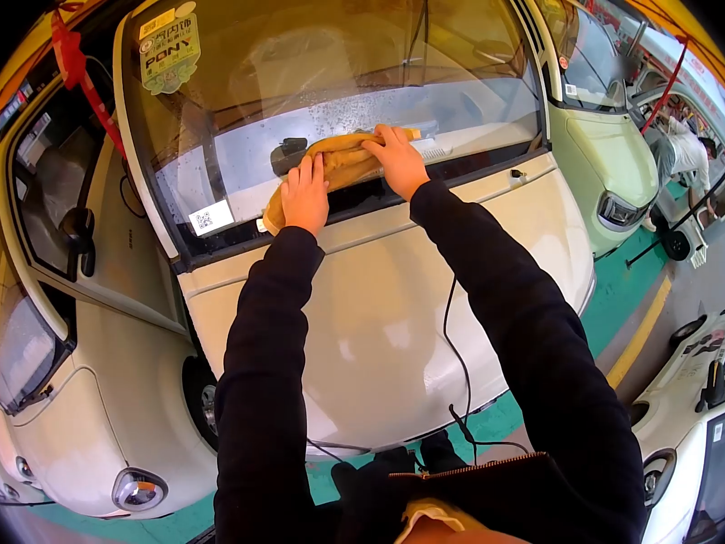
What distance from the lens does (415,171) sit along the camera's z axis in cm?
42.7

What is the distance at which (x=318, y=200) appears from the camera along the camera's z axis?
17.31 inches

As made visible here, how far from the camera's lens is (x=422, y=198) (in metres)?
0.389

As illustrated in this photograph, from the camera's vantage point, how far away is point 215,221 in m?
0.504

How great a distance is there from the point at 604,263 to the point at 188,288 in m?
2.335

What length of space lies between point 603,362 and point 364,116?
235.6 cm

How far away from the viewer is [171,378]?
2.544ft

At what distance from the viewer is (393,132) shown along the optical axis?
1.392ft

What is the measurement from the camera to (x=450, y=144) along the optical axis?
2.056 feet

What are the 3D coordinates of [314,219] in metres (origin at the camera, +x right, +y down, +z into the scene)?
(-0.075, -0.082, 0.427)

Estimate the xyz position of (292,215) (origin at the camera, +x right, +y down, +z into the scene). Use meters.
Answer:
(-0.109, -0.089, 0.423)

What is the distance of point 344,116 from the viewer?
477mm

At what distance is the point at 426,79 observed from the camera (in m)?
0.953

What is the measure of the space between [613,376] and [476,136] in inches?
72.74

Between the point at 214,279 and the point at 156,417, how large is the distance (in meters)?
0.612

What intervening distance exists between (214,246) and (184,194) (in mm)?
323

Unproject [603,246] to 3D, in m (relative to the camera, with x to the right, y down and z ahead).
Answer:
(1.253, -0.164, 1.044)
